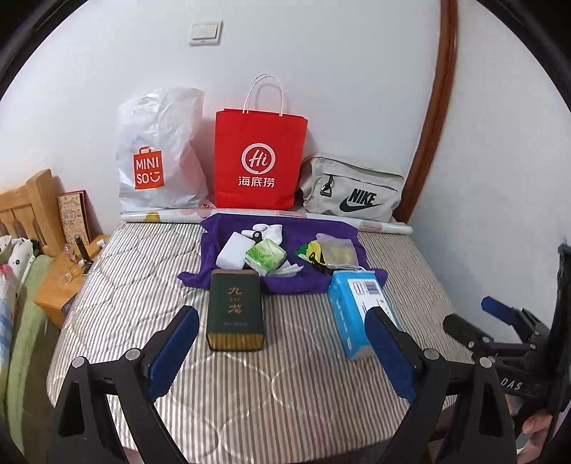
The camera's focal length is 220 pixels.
[request] How far off is point (239, 227) from whoever took this picture?
A) 101.0 cm
B) 193.2 cm
C) 27.6 cm
D) 52.8 cm
[reply] D) 52.8 cm
[request] Check whether the distance from the camera to point (104, 159) exceeds 90 cm.
A) Yes
B) No
[reply] B) No
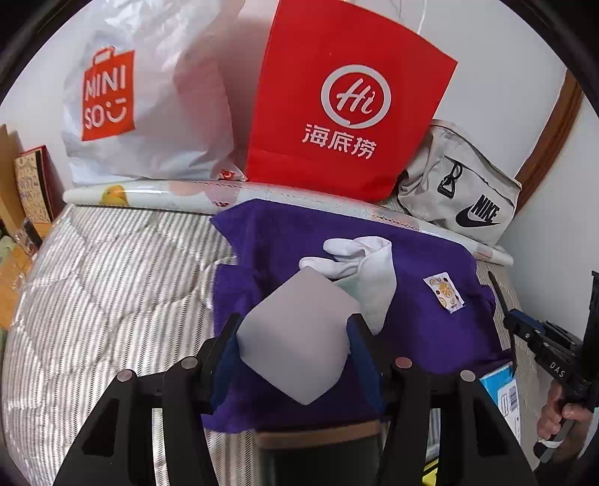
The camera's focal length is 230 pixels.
[request] How far off is point (207, 356) from whoever took this picture?
A) 37.3 cm
B) 17.4 cm
C) 8.1 cm
D) 3.8 cm
[reply] C) 8.1 cm
[request] Check whether the distance from the camera to point (424, 343) exceeds 30 cm.
A) No
B) Yes
[reply] A) No
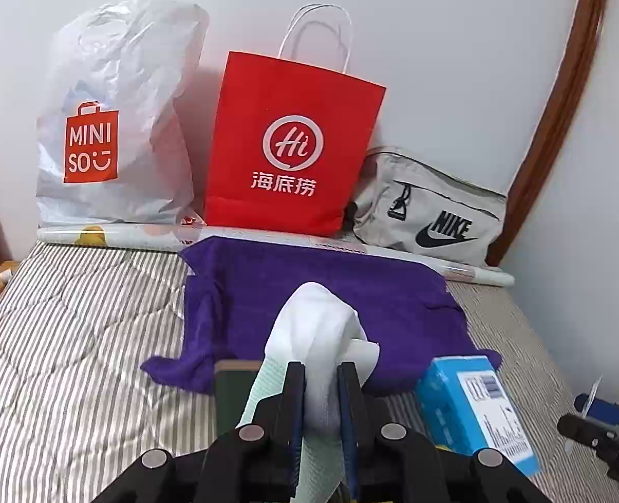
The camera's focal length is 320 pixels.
[request] How far off is point (239, 104) from whoever took this picture?
A) 39.1 cm
B) 25.1 cm
[reply] A) 39.1 cm
[request] Check whether the distance from the camera to point (394, 171) exceeds 70 cm.
A) No
B) Yes
[reply] A) No
